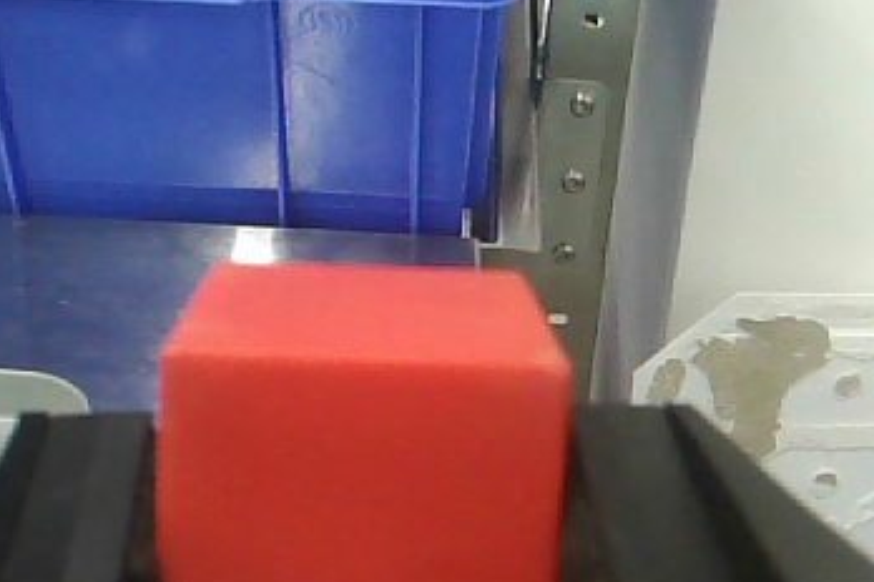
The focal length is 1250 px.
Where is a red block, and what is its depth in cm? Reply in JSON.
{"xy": [362, 417], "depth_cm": 9.6}
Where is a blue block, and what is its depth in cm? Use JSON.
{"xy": [272, 53], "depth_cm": 54.2}
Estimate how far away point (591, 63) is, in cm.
67.3
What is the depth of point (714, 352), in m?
0.811
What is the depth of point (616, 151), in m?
0.691
